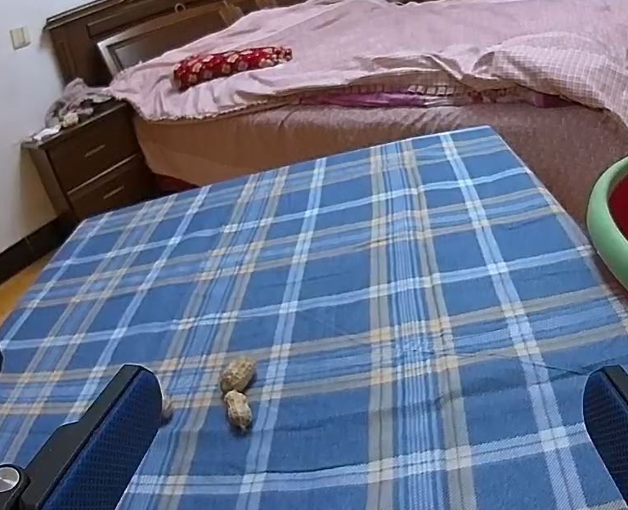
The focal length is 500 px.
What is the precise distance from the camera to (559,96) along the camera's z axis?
0.821m

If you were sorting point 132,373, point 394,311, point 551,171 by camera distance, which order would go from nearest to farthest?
point 132,373 < point 394,311 < point 551,171

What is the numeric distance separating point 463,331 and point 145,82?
2004mm

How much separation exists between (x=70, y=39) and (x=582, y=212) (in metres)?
2.152

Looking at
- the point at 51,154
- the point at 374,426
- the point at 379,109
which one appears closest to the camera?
the point at 374,426

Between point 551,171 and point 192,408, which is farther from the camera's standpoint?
point 551,171

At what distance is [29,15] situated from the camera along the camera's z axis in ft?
5.943

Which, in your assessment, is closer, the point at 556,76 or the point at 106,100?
the point at 556,76

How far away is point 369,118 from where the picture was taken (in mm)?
1136

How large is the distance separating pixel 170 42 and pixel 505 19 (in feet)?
5.147

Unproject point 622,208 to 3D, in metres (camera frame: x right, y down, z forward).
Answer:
(0.246, -0.035, 0.351)

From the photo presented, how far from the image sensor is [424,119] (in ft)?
3.389

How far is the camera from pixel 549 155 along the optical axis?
2.817ft

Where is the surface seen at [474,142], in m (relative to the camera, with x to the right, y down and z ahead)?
(0.181, -0.128, 0.545)

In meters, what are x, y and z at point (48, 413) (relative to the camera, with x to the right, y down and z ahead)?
(-0.203, 0.120, 0.332)

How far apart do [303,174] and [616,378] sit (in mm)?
517

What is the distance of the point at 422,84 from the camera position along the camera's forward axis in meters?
1.058

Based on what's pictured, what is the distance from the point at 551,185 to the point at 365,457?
31.56 inches

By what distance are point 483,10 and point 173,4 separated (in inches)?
59.24

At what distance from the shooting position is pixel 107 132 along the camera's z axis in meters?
1.881

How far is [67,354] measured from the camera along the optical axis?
15.56 inches

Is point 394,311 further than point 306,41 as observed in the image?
No

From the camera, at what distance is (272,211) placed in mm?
523
